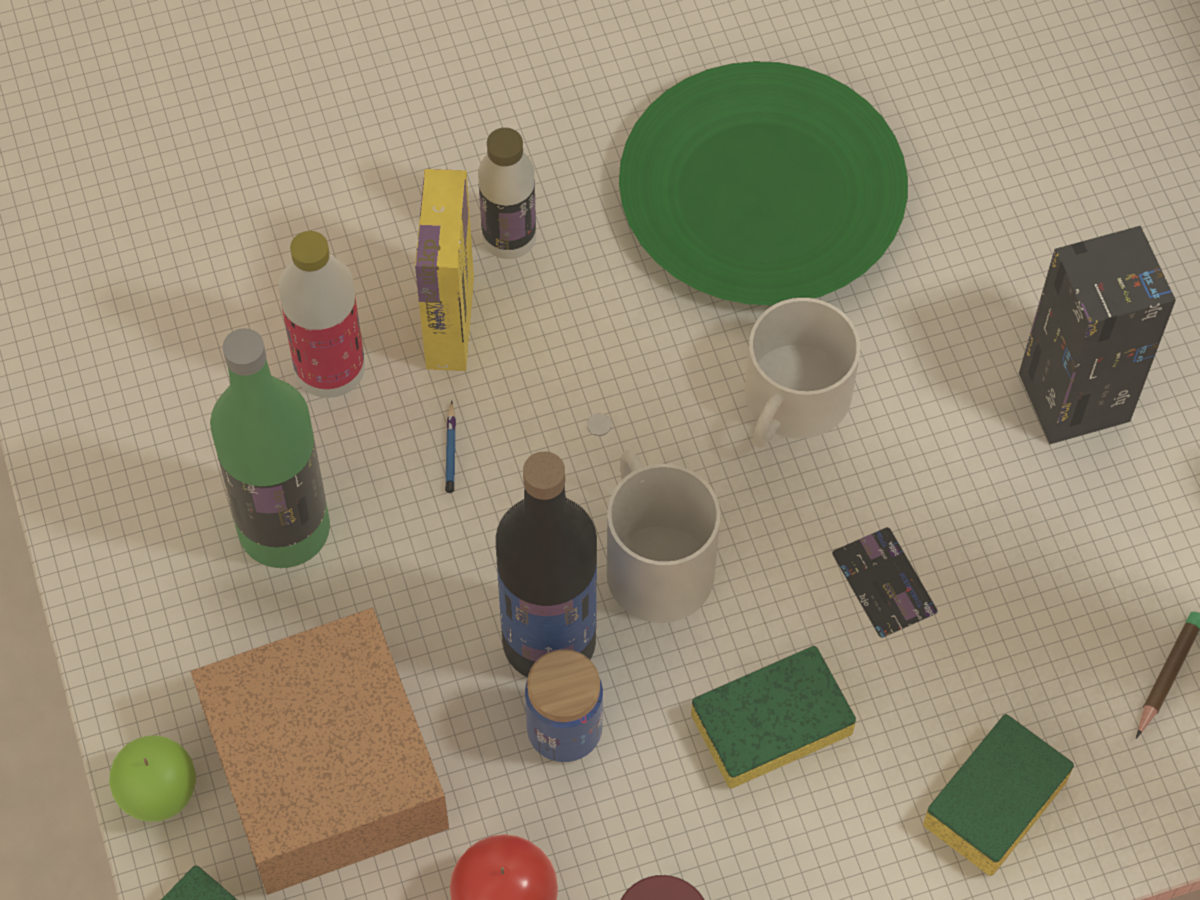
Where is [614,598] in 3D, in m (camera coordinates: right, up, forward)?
(0.012, -0.121, 2.233)

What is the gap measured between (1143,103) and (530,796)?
2.788 feet

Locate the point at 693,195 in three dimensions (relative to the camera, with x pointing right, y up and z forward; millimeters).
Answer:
(82, 223, 2408)

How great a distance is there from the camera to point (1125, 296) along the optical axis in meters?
2.131

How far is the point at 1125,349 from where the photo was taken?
2.181 metres

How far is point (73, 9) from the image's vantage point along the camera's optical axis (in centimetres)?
250.1

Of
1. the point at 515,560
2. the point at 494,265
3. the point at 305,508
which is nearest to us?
the point at 515,560

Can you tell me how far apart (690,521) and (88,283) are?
1.864ft

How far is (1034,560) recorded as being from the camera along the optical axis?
225.2 centimetres

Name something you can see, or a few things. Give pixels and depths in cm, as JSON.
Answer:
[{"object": "pencil", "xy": [450, 450], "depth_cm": 228.8}, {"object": "bottle", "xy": [507, 196], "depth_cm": 229.2}]

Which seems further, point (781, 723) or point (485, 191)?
point (485, 191)

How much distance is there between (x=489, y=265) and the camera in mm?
2379

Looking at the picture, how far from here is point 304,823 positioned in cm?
206.4

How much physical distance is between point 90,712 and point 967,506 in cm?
73.2

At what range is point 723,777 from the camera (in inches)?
85.07

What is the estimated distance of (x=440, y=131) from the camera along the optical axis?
2442mm

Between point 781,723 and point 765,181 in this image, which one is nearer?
point 781,723

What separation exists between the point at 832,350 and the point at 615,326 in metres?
0.186
